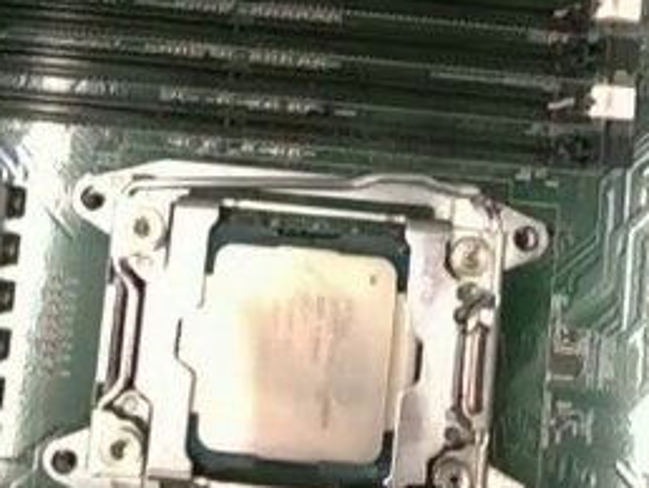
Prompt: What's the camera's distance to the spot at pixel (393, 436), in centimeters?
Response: Looks like 21.1 centimeters.

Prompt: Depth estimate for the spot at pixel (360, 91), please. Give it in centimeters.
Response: 21.5 centimeters or so.

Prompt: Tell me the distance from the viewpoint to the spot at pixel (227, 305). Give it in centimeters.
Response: Looks like 20.9 centimeters.

